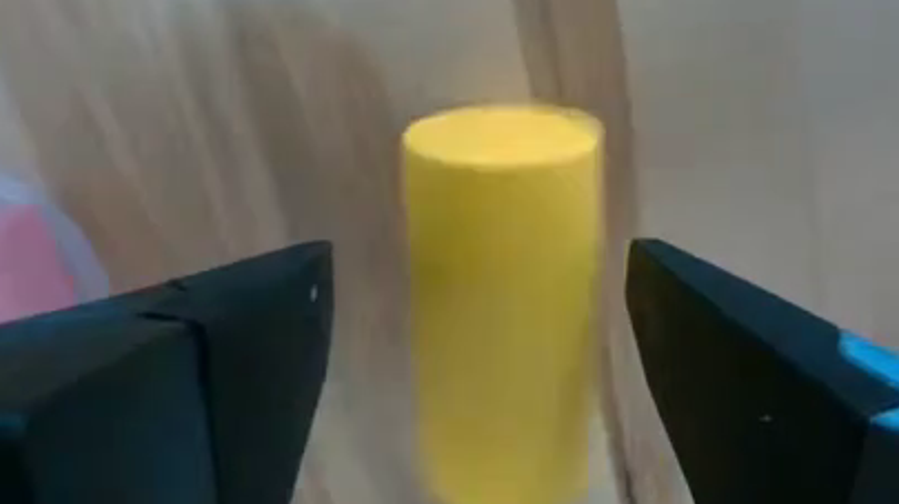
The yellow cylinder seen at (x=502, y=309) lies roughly 1.3 centimetres from the fingertips.
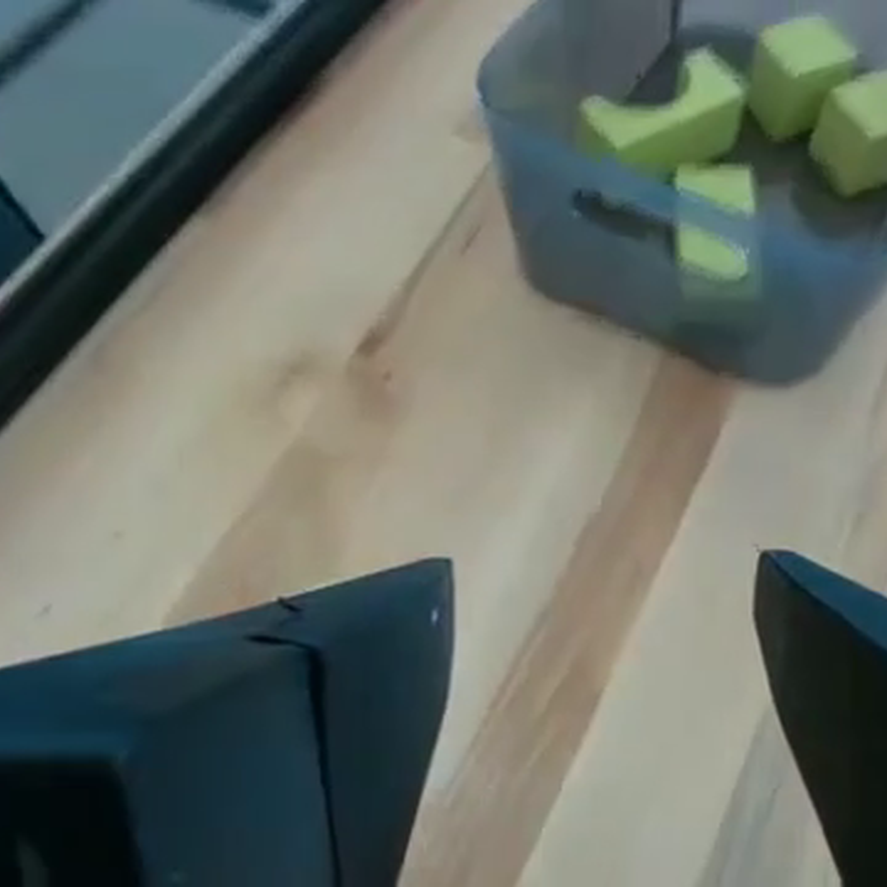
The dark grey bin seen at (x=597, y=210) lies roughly 15.8 centimetres from the fingertips.
